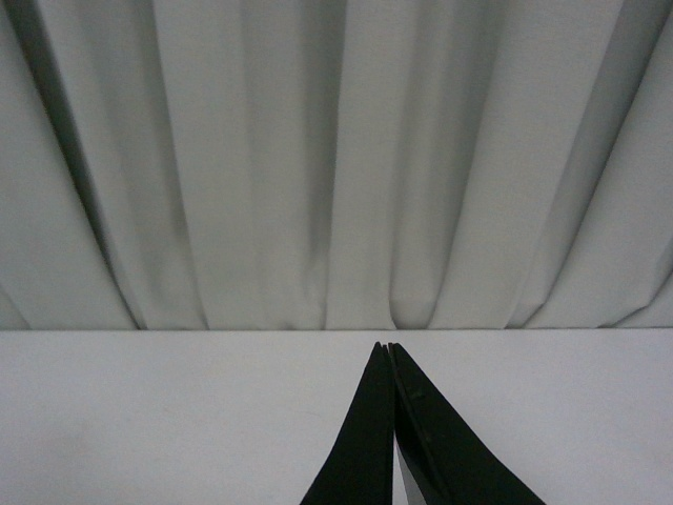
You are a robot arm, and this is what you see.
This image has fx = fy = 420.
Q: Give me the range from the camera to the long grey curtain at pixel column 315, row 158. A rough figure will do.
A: 37 centimeters
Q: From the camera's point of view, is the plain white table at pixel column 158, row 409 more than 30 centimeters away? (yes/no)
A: Yes
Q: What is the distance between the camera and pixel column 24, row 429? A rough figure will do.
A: 39 centimeters
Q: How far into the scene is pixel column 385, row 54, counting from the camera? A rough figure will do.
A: 30 centimeters
